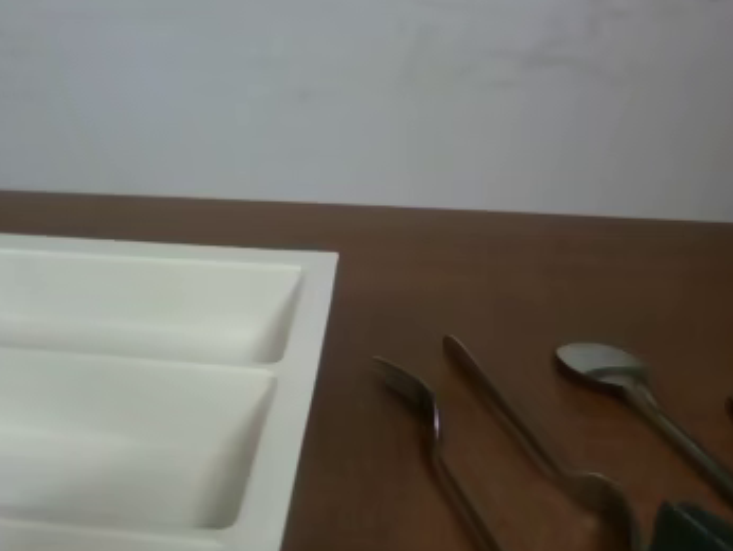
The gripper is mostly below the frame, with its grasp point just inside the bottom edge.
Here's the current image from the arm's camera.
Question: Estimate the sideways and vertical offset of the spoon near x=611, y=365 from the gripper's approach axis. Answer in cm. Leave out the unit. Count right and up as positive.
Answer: [17.5, -14.3]

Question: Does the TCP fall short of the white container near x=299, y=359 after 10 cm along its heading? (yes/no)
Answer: yes

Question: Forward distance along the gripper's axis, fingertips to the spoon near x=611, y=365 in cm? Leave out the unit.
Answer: 27.6

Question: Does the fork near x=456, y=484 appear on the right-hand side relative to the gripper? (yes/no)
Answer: yes

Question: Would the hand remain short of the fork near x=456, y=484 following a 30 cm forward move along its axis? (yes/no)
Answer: no

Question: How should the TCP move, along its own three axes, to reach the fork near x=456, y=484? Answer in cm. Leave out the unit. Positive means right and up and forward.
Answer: [6.8, -15.3, 18.6]

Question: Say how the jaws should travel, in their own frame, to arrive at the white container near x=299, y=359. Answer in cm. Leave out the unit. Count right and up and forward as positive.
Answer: [-0.7, -10.1, 21.3]

